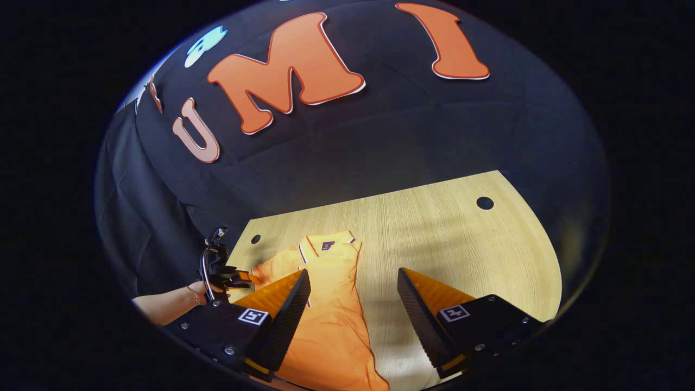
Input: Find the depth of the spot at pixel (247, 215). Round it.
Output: Close to 30 inches.
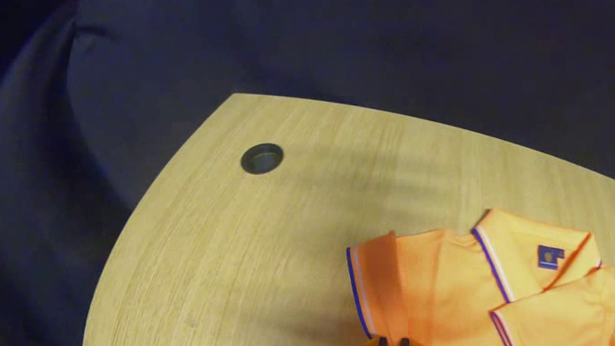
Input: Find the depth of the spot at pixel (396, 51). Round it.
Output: Close to 13 inches.
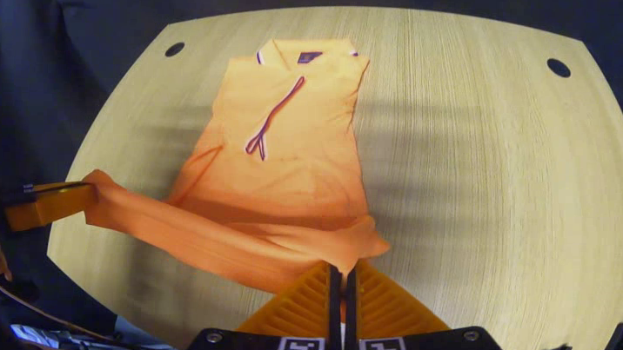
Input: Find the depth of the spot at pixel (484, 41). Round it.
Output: Close to 16 inches.
